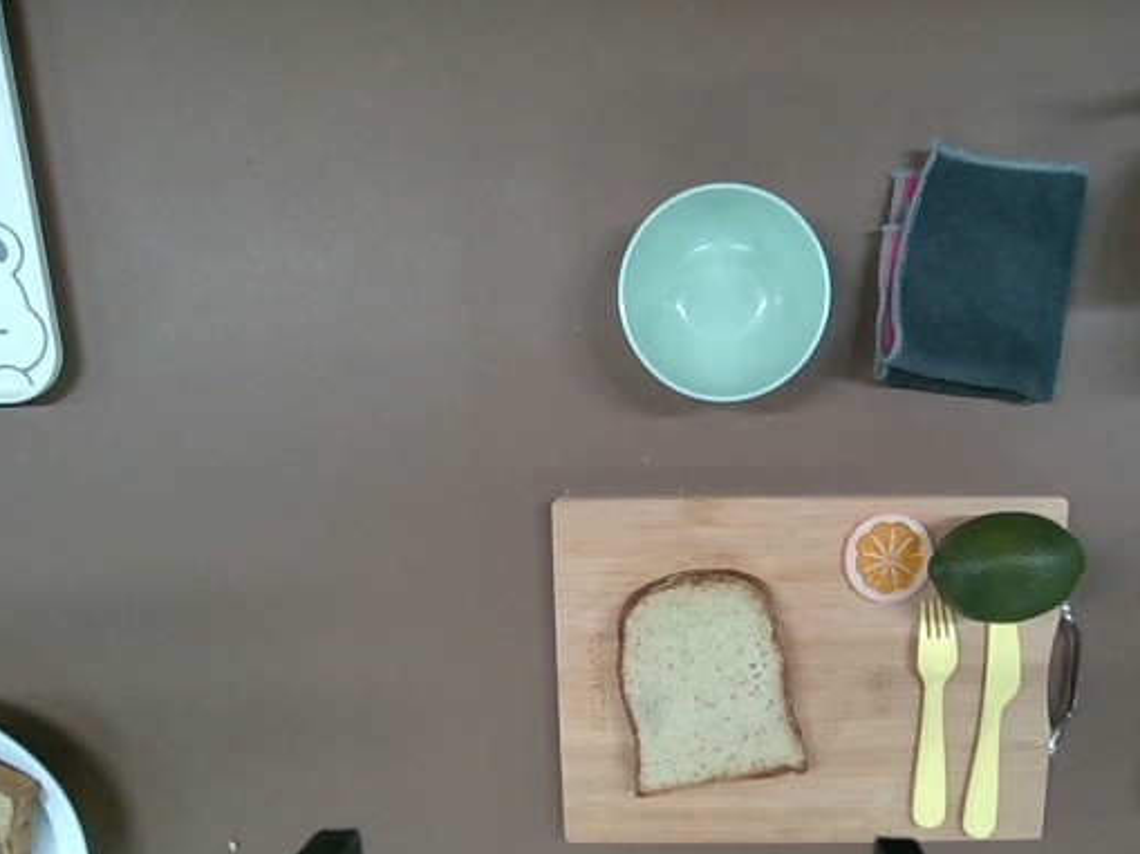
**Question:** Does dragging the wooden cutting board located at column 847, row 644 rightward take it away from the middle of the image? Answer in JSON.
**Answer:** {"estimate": "yes"}

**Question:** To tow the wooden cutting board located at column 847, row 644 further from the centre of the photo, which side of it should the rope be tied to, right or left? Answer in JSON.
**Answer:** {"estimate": "right"}

